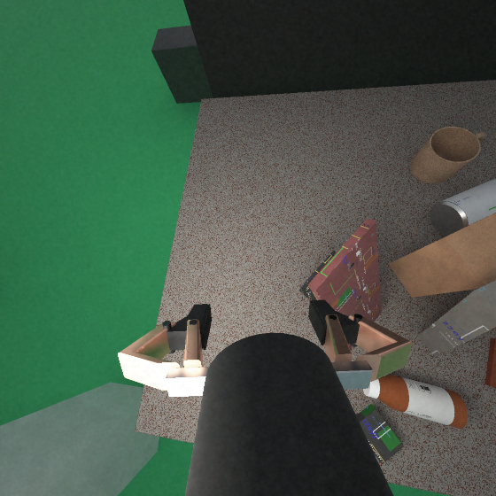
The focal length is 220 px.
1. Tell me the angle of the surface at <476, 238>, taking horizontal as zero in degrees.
0°
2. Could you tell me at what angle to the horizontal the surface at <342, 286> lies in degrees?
62°
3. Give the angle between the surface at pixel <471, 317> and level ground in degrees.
90°
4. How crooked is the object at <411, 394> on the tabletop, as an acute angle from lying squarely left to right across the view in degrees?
13°
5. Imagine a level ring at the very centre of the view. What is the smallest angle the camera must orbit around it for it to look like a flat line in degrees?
71°
